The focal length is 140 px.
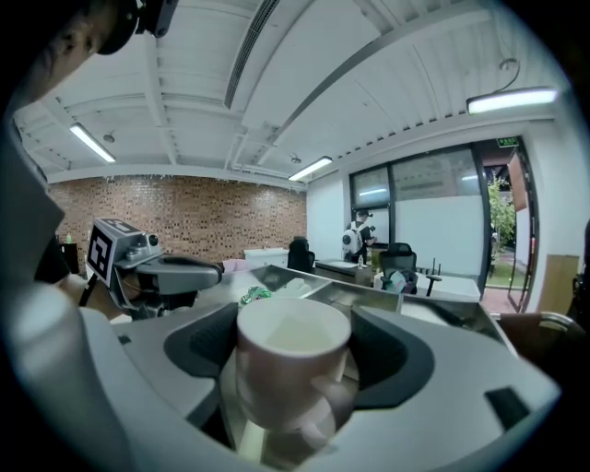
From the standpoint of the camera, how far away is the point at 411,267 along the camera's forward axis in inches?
57.71

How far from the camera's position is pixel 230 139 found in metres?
2.181

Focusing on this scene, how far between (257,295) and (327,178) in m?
3.610

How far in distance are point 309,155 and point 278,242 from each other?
2347mm

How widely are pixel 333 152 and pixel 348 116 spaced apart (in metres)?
1.100

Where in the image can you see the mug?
(293, 355)

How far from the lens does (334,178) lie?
328.3 cm

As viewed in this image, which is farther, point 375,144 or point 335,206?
point 335,206

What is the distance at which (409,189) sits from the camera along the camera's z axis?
2145mm

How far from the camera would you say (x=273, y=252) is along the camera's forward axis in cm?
338.1

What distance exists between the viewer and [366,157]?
2444 mm

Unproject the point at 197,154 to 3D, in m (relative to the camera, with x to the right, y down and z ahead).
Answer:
(-2.133, -1.789, 2.460)

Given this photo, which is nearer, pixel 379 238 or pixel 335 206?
pixel 379 238

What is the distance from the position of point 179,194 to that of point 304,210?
333.8 centimetres

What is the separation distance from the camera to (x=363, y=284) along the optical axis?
1.818 metres

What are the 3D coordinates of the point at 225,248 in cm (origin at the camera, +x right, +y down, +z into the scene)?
(-160.6, 31.0, 304.7)

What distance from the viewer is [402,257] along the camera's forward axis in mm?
1545
